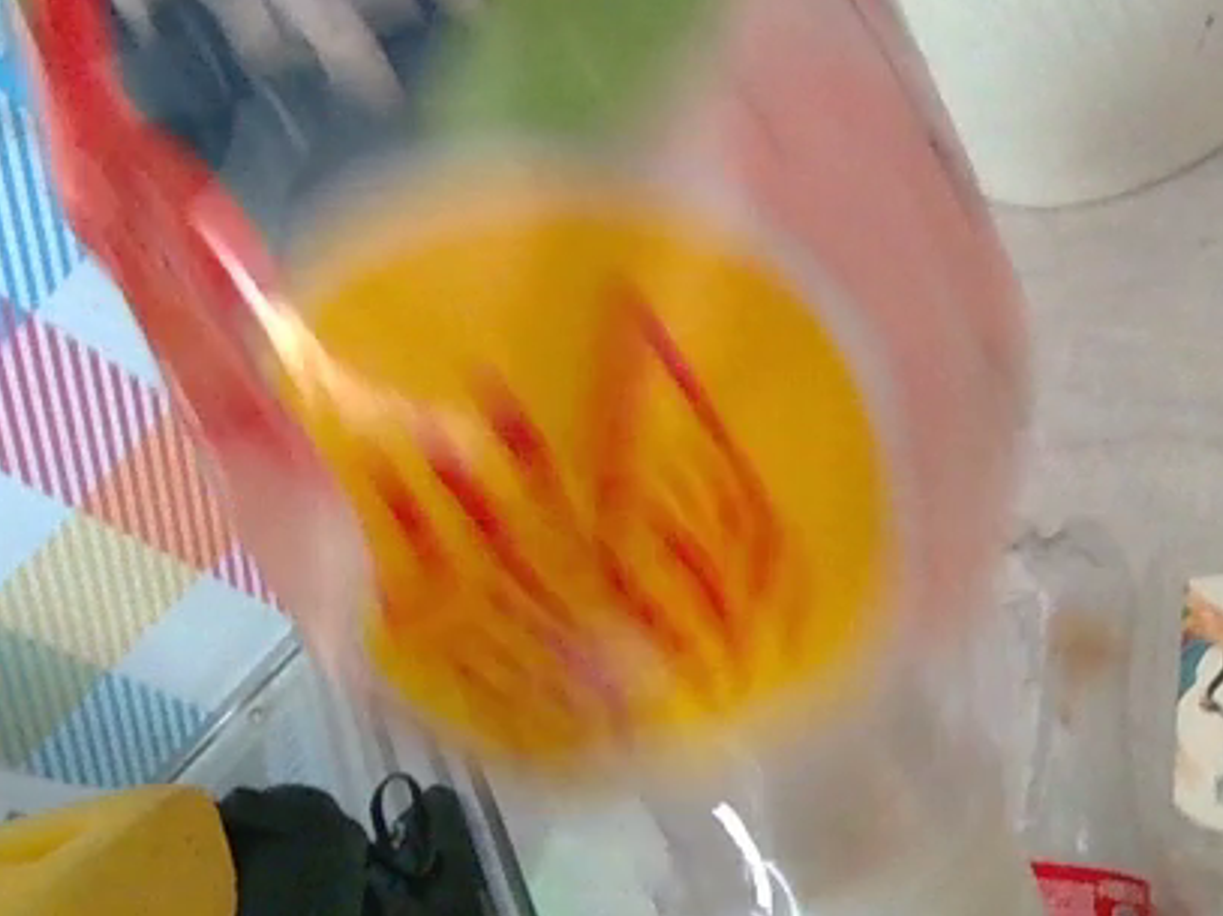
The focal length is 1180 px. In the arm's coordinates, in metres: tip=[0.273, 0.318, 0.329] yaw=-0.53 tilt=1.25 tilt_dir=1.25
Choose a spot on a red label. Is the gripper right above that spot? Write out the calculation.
Red label: at (1104, 908)
Going straight down, the gripper lands at: (777, 848)
Offset right in the picture ≈ -0.059 m, ignoring height (the point only appears right of the landing spot because of the viewpoint)
Offset up in the picture ≈ 0.081 m, ignoring height (the point only appears below the landing spot because of the viewpoint)
Picture right, in the arm's axes = (cos(yaw), sin(yaw)) = (cos(-0.53), sin(-0.53)) = (0.863, -0.506)
Picture up, in the arm's axes = (-sin(yaw), cos(yaw)) = (0.506, 0.863)
Move = offset right * picture right + offset up * picture up = -0.059 * (0.863, -0.506) + 0.081 * (0.506, 0.863) = (-0.010, 0.100) m
Target = tip + move = (0.273, 0.318) + (-0.010, 0.100) = (0.263, 0.418) m
Distance to move = sqrt((-0.010)^2 + 0.100^2) = 0.100 m
Lined up (within 0.02 m)? 0.100 >= 0.02, so no
